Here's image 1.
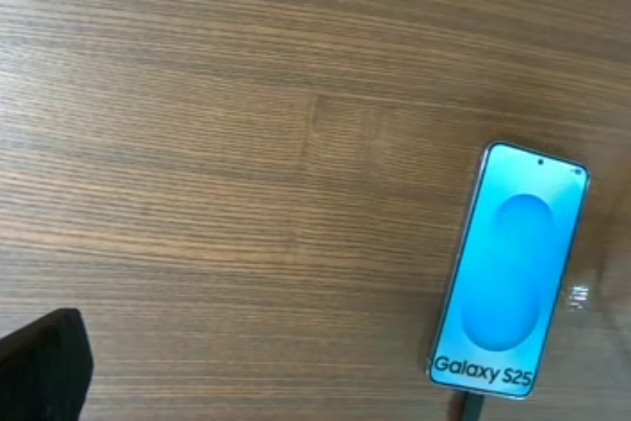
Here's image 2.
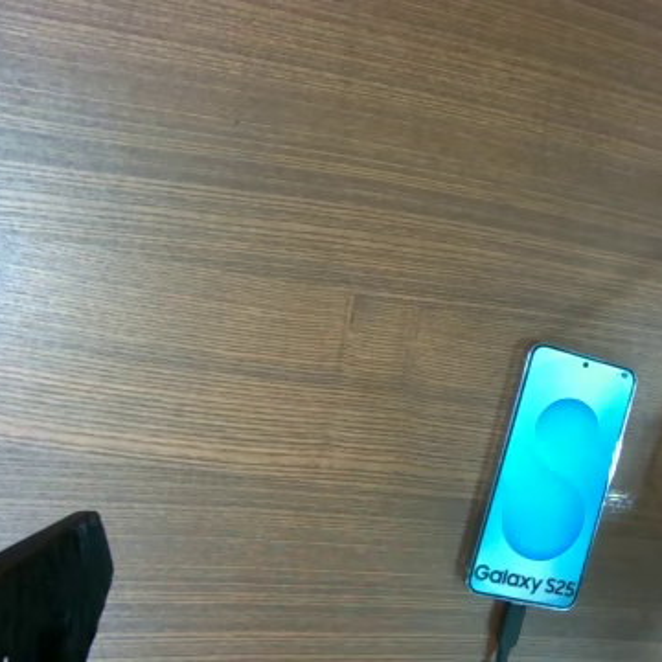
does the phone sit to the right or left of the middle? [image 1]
right
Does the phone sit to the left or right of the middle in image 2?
right
